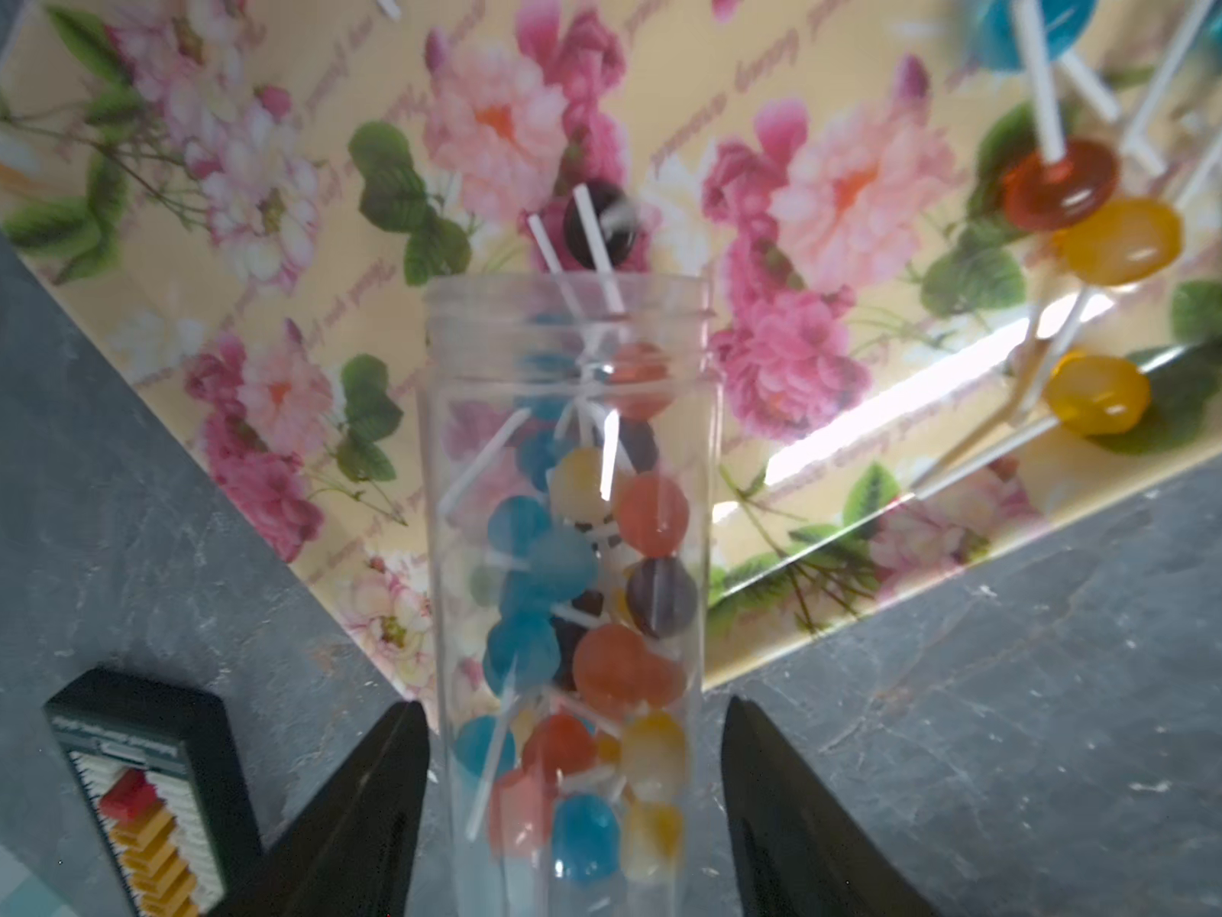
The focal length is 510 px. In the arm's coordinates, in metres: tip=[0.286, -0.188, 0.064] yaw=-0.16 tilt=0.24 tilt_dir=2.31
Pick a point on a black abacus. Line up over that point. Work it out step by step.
Black abacus: pixel (144, 795)
Going straight down, the gripper lands at: (602, 580)
Offset right in the image ≈ -0.173 m
Offset up in the image ≈ -0.100 m
Image right, in the arm's axes = (cos(yaw), sin(yaw)) = (cos(-0.16), sin(-0.16)) = (0.987, -0.159)
Image up, in the arm's axes = (-sin(yaw), cos(yaw)) = (0.159, 0.987)
Move = offset right × image right + offset up × image up = -0.173 × (0.987, -0.159) + (-0.100) × (0.159, 0.987) = (-0.187, -0.071) m
Goal = tip + move = (0.286, -0.188) + (-0.187, -0.071) = (0.099, -0.259) m
Length of the move = √((-0.187)² + (-0.071)²) = 0.200 m
Lined up to begin with (within 0.02 m)? 0.200 ≥ 0.02, so no
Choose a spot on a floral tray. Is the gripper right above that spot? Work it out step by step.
Floral tray: pixel (161, 260)
Going straight down, the gripper lands at: (602, 580)
Offset right in the image ≈ -0.118 m
Offset up in the image ≈ 0.079 m
Image right, in the arm's axes = (cos(yaw), sin(yaw)) = (cos(-0.16), sin(-0.16)) = (0.987, -0.159)
Image up, in the arm's axes = (-sin(yaw), cos(yaw)) = (0.159, 0.987)
Move = offset right × image right + offset up × image up = -0.118 × (0.987, -0.159) + 0.079 × (0.159, 0.987) = (-0.104, 0.097) m
Goal = tip + move = (0.286, -0.188) + (-0.104, 0.097) = (0.182, -0.091) m
Length of the move = √((-0.104)² + 0.097²) = 0.142 m
Lined up (within 0.02 m)? 0.142 ≥ 0.02, so no
